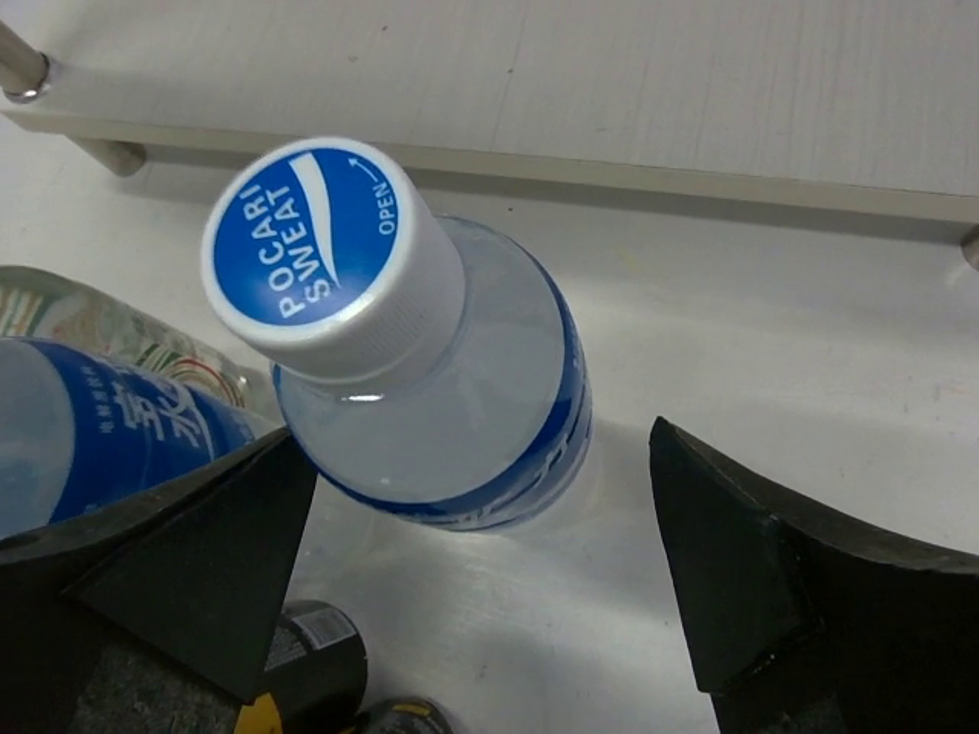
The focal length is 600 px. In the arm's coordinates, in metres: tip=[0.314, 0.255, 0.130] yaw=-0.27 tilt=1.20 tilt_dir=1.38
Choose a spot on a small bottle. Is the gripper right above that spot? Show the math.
Small bottle: pixel (42, 305)
Where the gripper would land: (480, 438)
Offset right in the picture ≈ -0.140 m
Offset up in the picture ≈ 0.045 m
Picture right, in the arm's axes = (cos(yaw), sin(yaw)) = (cos(-0.27), sin(-0.27)) = (0.964, -0.267)
Picture up, in the arm's axes = (-sin(yaw), cos(yaw)) = (0.267, 0.964)
Move = offset right · picture right + offset up · picture up = -0.140 · (0.964, -0.267) + 0.045 · (0.267, 0.964) = (-0.123, 0.081) m
Goal = tip + move = (0.314, 0.255) + (-0.123, 0.081) = (0.191, 0.336) m
Distance to move = √((-0.123)² + 0.081²) = 0.147 m
Lined up (within 0.02 m)? 0.147 ≥ 0.02, so no
